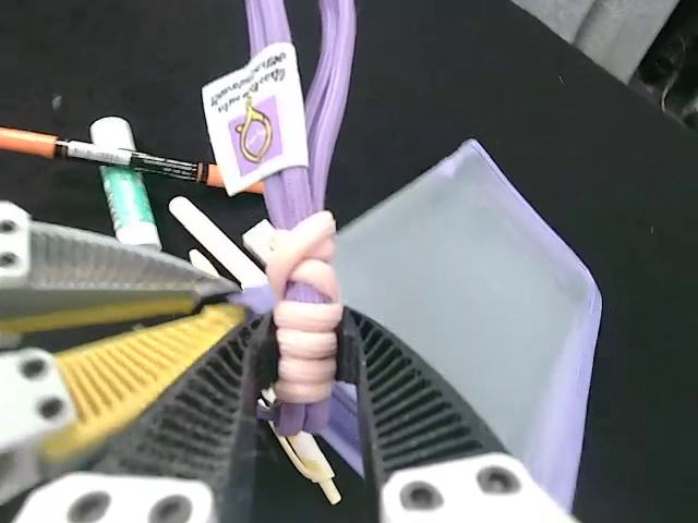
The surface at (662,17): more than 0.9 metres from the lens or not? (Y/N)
N
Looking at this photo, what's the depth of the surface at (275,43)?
0.122 metres
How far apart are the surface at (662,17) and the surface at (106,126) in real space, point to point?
0.625 metres
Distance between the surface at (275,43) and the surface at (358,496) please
0.207 metres
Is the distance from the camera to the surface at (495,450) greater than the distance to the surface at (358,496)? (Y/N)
N
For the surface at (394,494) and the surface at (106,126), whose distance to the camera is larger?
the surface at (106,126)
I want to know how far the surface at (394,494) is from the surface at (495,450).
0.021 metres
